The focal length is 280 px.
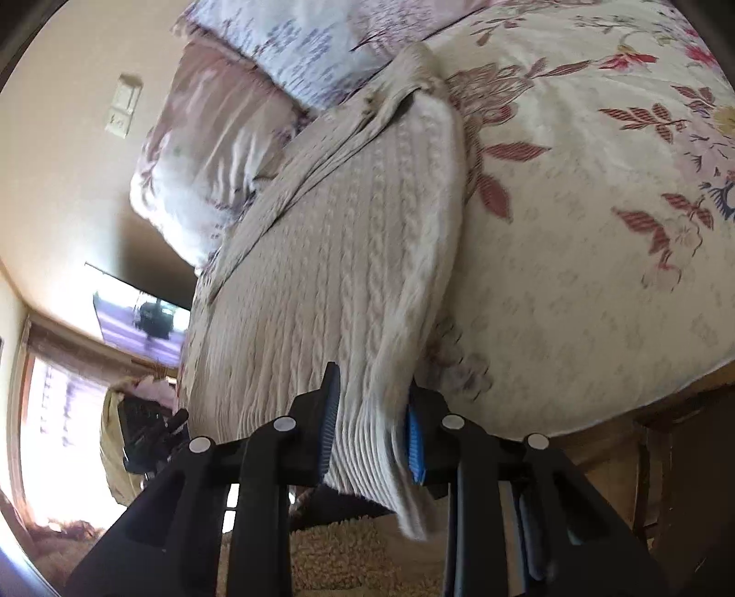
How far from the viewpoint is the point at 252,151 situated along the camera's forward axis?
432mm

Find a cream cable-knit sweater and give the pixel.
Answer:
(349, 257)

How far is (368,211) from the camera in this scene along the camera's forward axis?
0.647ft

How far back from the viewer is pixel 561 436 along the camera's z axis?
7.4cm

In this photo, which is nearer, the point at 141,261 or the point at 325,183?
the point at 325,183

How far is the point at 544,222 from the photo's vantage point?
10.5 cm

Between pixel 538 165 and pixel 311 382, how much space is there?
18.1 centimetres

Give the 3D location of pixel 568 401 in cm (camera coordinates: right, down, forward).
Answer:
(7.1, 3.7, 7.7)

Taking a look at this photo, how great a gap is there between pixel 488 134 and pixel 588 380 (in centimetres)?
14.8

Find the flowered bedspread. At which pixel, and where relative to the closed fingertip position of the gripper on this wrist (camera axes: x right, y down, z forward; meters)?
(597,276), offset (0.087, -0.045, -0.048)

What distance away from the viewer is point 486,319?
11.3cm

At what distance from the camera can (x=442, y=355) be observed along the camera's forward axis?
4.78 inches

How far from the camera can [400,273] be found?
151mm

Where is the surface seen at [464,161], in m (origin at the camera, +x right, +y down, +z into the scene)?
(0.057, -0.081, 0.146)

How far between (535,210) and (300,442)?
132mm

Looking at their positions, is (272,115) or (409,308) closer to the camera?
(409,308)

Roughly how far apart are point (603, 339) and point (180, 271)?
124.2 cm

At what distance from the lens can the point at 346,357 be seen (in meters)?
0.16

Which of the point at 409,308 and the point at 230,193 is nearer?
the point at 409,308
